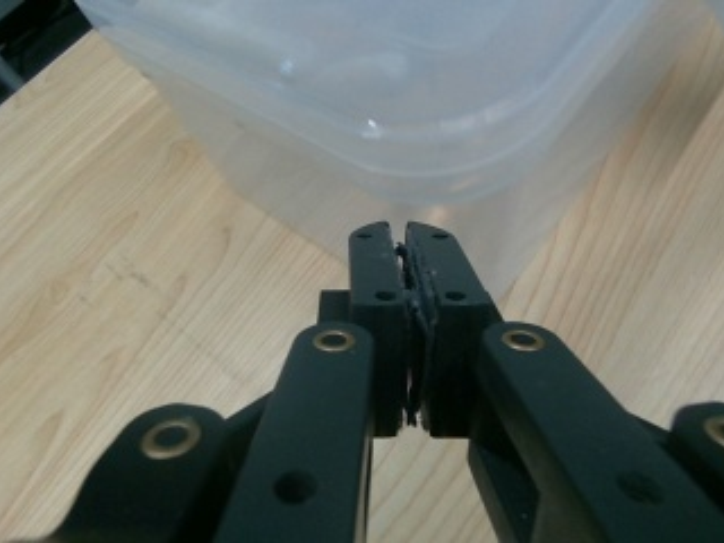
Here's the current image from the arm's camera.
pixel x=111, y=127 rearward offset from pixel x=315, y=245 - 8.0cm
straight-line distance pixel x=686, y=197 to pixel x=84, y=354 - 28.5cm
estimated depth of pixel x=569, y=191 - 22.1cm
